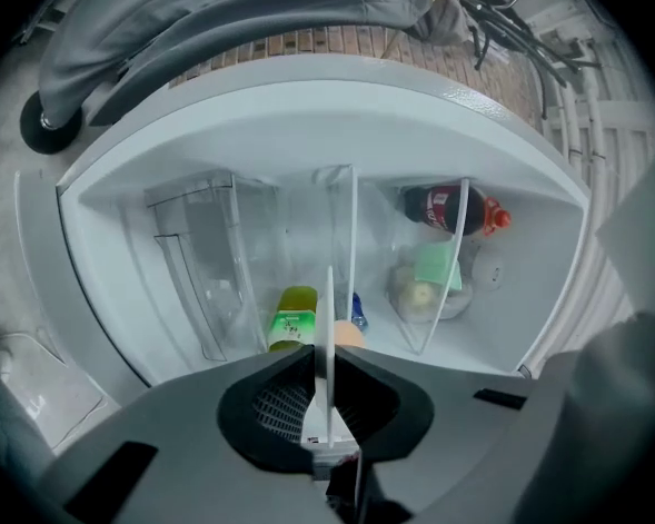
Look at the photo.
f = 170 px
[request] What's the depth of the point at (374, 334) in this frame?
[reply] Somewhere near 44.2 centimeters.
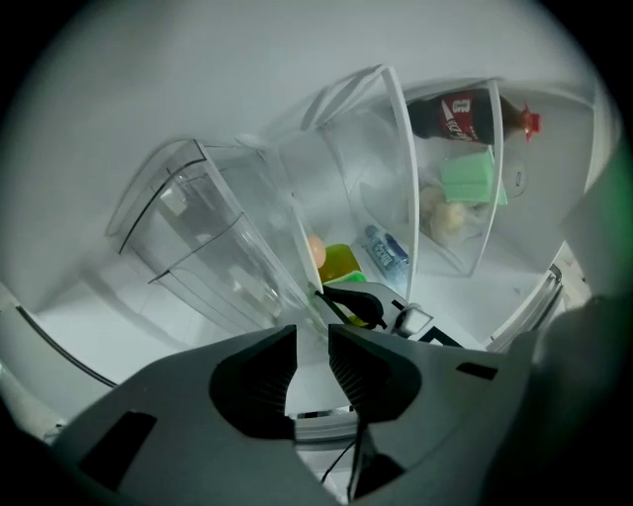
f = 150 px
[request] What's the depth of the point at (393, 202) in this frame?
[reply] Somewhere near 43.1 centimeters.
